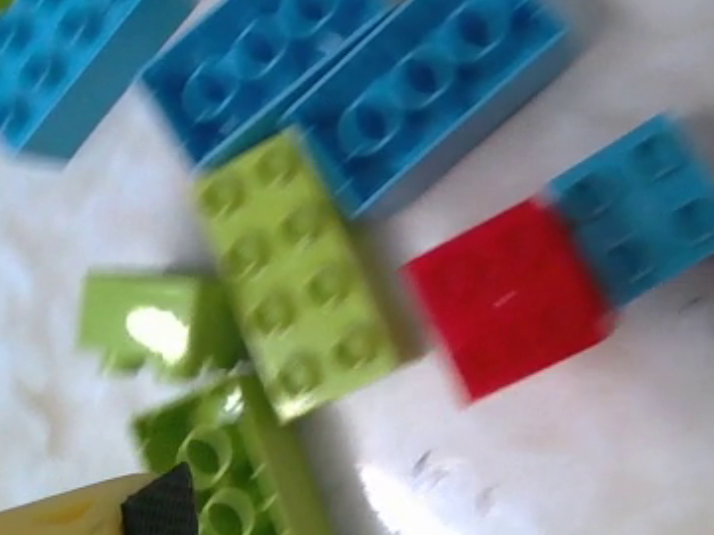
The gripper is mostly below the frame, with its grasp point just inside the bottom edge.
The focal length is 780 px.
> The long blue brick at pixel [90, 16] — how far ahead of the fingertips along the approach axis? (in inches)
5.4
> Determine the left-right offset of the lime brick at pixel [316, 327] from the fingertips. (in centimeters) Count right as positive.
-3.7
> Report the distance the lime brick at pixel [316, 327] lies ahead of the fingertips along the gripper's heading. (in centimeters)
8.6
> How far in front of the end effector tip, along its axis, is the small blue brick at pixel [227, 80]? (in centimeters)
12.2
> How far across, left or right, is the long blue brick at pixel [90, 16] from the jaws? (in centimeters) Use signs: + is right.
-10.0
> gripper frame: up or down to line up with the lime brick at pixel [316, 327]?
down
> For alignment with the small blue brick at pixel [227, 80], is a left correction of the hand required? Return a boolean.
True
